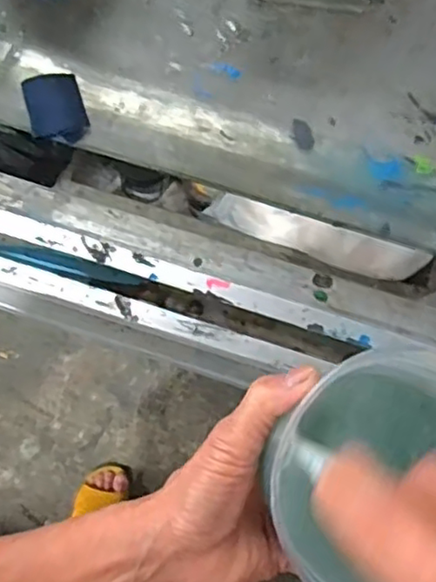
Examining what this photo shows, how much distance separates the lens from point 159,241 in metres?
0.482

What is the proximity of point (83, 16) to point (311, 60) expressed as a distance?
0.188 m

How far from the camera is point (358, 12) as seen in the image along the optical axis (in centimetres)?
53.3

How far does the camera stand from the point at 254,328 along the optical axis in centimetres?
48.2

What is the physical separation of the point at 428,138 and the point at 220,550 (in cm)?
34.6

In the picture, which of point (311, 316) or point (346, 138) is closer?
point (311, 316)

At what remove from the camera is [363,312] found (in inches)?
19.63

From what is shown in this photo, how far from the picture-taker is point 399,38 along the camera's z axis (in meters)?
0.536

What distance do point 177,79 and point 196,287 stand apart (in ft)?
0.571

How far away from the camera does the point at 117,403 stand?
122.5cm

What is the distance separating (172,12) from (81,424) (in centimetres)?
86.0

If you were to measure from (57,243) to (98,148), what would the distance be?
0.095 metres

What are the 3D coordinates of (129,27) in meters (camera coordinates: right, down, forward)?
(-0.072, -0.213, 0.507)

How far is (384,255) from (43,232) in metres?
0.760

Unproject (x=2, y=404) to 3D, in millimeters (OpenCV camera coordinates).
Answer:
(-404, 210, 1177)

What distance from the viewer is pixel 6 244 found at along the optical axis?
0.474 metres

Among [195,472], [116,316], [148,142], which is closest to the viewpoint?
[195,472]

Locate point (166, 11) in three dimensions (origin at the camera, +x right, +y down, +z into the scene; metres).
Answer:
(-0.042, -0.226, 0.512)

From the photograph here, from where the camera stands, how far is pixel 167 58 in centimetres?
50.7

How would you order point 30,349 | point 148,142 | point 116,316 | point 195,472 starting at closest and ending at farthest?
point 195,472, point 116,316, point 148,142, point 30,349

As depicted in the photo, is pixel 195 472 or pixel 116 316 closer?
pixel 195 472

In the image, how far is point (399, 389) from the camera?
1.068 feet

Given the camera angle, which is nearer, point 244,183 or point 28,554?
point 28,554
